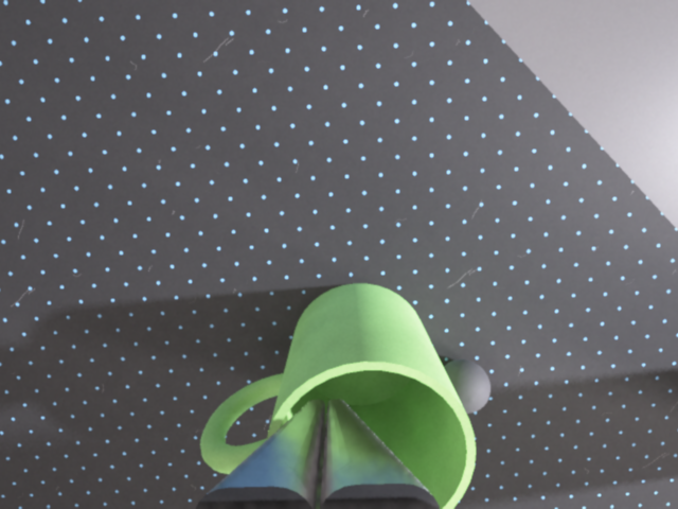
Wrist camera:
which farther the spot at <542, 80> or the mug near <377, 397>: the mug near <377, 397>
excess range of the spot at <521, 464> relative to the ball near <468, 384>: 1.5 inches
camera depth of the spot at <503, 411>: 9.5 inches
distance camera to the spot at <370, 177>: 8.4 inches
the spot at <492, 295> z distance from camera: 8.9 inches
